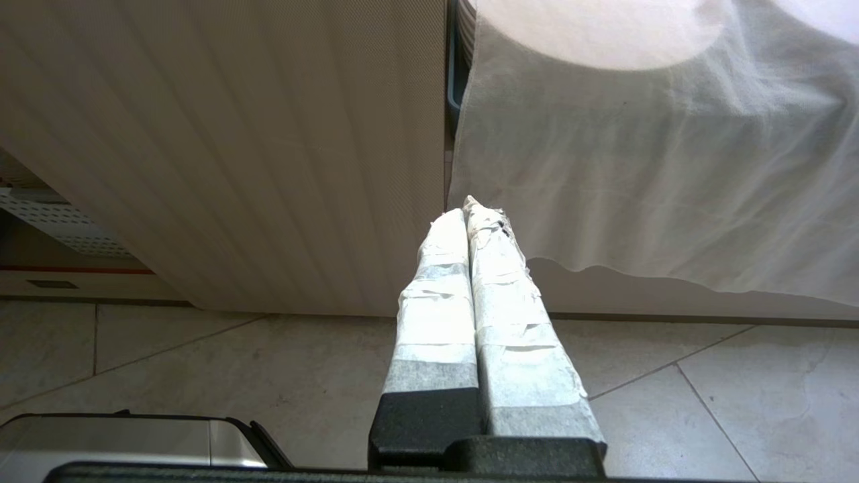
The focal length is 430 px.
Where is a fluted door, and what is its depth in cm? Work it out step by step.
Location: (235, 154)
Endpoints: (16, 158), (442, 158)
Apparent span = 442 − 16 = 426 px
True span ≈ 40.4 cm
Depth = focal length × true span ÷ apparent span = 430 × 40.4 ÷ 426 = 40.8 cm
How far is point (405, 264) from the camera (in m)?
0.552
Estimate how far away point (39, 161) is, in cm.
40.6
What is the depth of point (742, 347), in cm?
70.9
